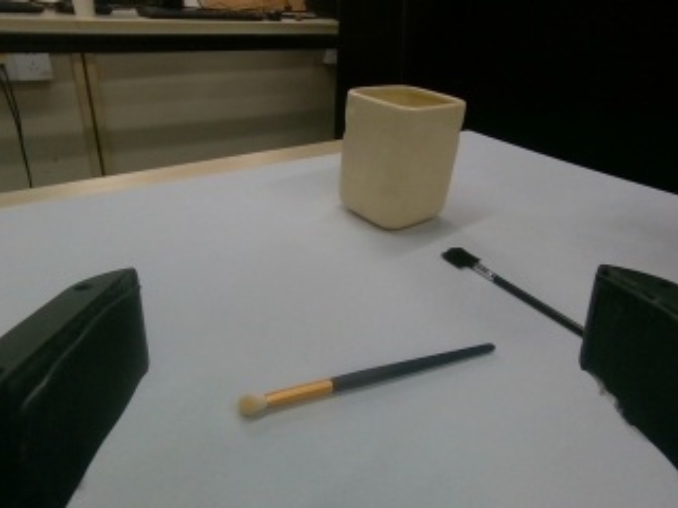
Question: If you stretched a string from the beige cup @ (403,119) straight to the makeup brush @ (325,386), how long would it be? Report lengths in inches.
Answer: About 8.7 in

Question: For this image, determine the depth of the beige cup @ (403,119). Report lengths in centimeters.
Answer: About 35.9 cm

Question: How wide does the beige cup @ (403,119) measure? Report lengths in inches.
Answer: About 3.8 in

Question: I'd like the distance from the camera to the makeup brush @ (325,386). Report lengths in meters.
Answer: About 0.241 m

